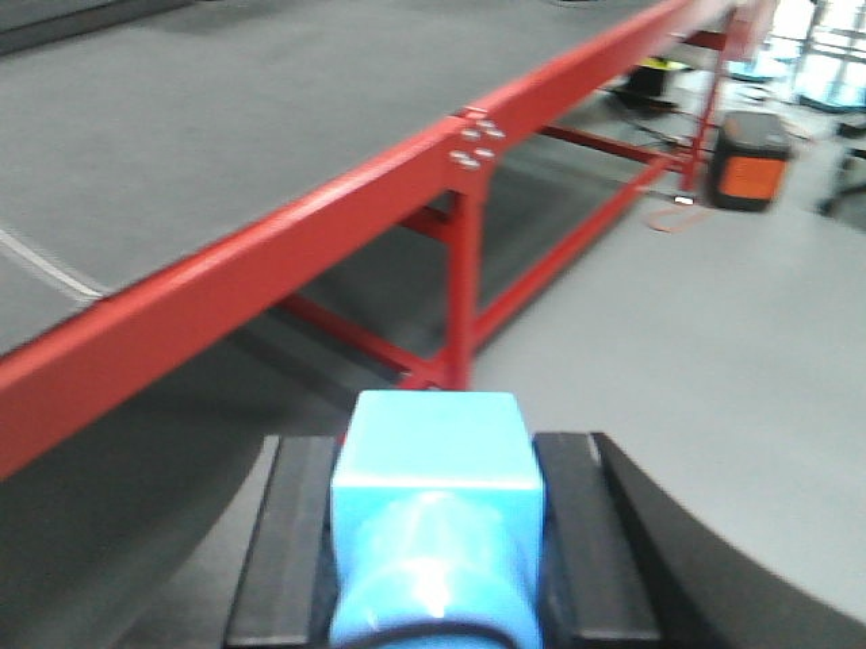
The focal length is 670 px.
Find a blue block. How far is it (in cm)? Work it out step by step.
Location: (437, 487)
Edges: (332, 517), (542, 521)
Size in the image = sqrt((542 - 332)**2 + (521 - 517)**2) = 210 px
Actual size ~ 3.1 cm
Distance from the camera = focal length * actual size / size in the image = 670 * 3.1 / 210 = 9.9 cm
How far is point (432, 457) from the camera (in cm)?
10.6
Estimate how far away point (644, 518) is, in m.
0.092
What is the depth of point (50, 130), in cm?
103.6
